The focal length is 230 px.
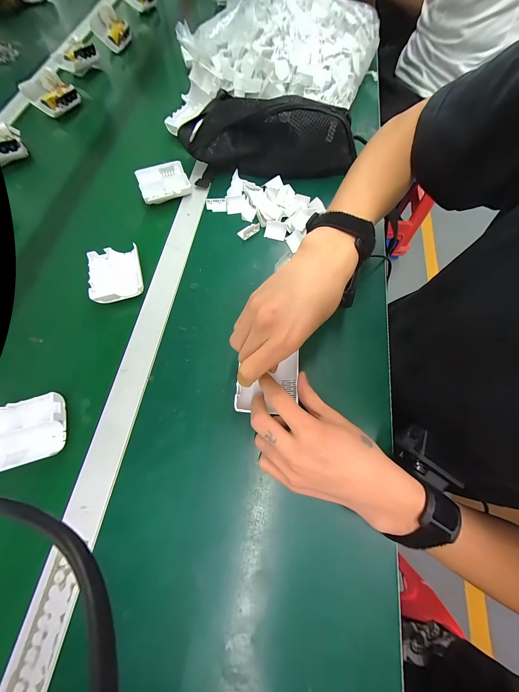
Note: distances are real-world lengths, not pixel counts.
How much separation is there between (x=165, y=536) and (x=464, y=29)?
3.763 feet

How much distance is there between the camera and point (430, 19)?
594 millimetres

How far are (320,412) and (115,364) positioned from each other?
0.978 feet

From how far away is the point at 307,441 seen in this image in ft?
0.64

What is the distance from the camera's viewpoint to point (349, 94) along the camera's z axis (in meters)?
0.42

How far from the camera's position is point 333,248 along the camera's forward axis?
0.21 meters

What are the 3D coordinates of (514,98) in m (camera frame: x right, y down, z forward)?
(0.192, -0.186, 0.173)

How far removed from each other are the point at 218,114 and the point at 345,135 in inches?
7.77

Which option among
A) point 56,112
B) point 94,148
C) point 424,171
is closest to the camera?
point 424,171

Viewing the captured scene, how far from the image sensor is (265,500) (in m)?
0.24

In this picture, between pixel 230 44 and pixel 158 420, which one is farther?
pixel 230 44

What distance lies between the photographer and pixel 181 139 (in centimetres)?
36.8

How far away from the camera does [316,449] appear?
193mm

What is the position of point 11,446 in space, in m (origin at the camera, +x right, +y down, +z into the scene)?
(-0.278, 0.112, 0.257)

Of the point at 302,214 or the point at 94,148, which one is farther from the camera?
the point at 94,148

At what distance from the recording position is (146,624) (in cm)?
22.1

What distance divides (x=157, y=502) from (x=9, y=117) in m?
0.71

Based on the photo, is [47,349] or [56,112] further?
[56,112]

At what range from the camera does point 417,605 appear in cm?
47.3

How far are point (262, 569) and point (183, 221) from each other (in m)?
0.47

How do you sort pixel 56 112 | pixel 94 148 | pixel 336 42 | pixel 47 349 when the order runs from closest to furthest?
pixel 47 349 → pixel 336 42 → pixel 56 112 → pixel 94 148

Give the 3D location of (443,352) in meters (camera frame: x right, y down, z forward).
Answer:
(0.179, 0.006, 0.223)

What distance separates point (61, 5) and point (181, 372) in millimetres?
1216
